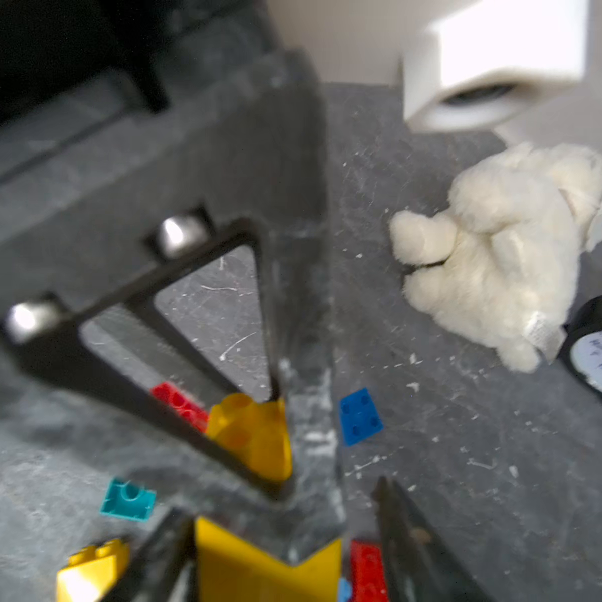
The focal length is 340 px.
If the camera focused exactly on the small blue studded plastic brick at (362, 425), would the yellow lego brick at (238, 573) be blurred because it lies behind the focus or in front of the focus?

in front of the focus

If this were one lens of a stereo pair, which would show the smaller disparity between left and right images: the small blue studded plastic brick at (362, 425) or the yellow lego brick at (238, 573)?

the small blue studded plastic brick

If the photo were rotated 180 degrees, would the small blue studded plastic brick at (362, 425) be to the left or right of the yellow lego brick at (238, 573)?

left

